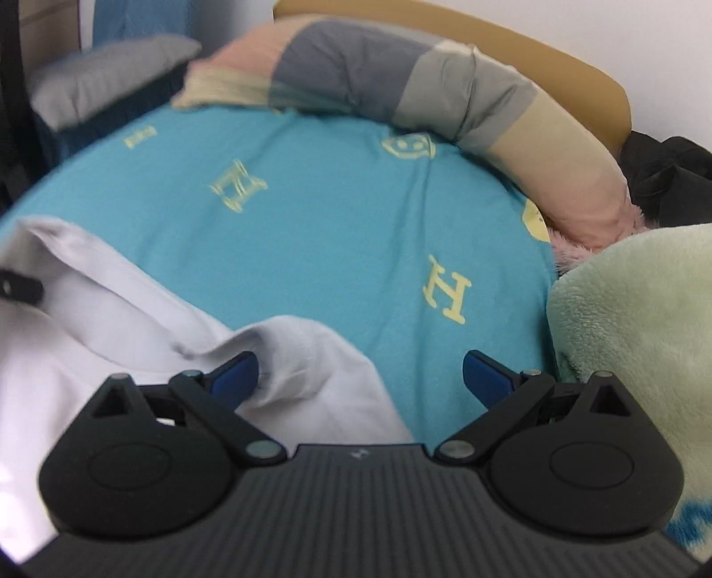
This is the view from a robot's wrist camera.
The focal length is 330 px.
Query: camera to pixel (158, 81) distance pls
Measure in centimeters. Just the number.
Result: 54.8
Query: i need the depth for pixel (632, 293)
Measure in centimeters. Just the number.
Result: 14.0
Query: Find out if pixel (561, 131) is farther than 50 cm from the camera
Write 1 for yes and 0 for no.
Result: 0
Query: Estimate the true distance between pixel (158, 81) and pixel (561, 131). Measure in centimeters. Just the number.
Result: 78.7
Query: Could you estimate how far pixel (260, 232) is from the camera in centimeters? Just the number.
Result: 23.7
